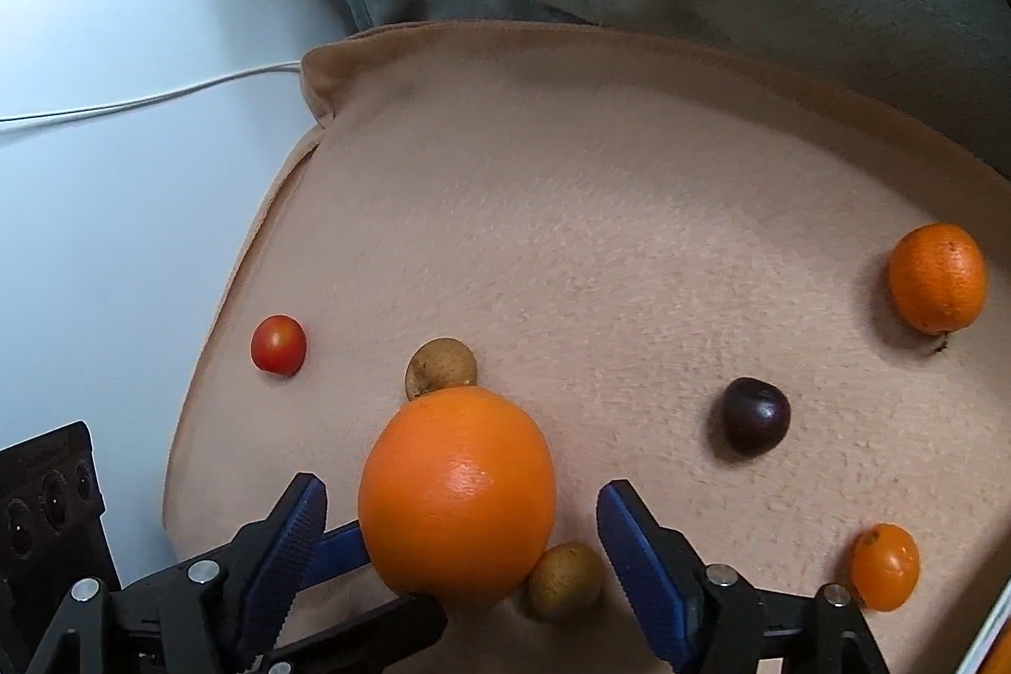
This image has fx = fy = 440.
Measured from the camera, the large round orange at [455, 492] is eleven centimetres away.
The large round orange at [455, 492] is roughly six centimetres across.
